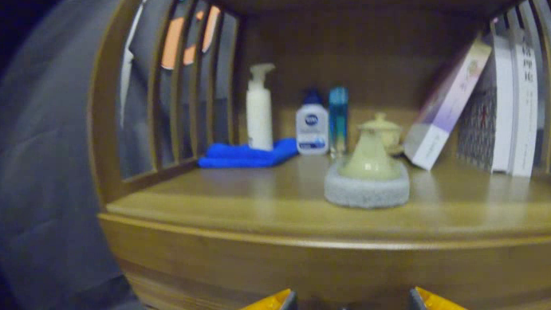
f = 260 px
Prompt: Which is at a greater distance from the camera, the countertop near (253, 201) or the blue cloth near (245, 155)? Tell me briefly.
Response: The more distant is the blue cloth.

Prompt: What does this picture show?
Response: It shows a gripper's close view of a wooden shelf holding toiletry-style bottles, a cloth, books and a few other small items.

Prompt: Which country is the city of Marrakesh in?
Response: Marrakesh is in Morocco.

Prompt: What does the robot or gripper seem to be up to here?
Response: It seems to be approaching a wooden shelf, perhaps to pick up or place something, though the exact task isn't clear.

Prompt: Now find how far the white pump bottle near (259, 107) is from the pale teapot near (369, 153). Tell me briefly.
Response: 11.8 in

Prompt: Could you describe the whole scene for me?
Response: A wooden shelf with slatted sides holds a mix of household items, including bottles, a folded cloth and some books leaning or standing on the right. Near the front, a pale yellowish-green object with a narrow top rests on a grey, rounded base. The tips of an orange-and-black gripper peek in at the bottom, and dark grey fabric hangs on the left.

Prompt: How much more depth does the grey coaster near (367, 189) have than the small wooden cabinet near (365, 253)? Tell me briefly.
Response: The gap is 1.9 in.

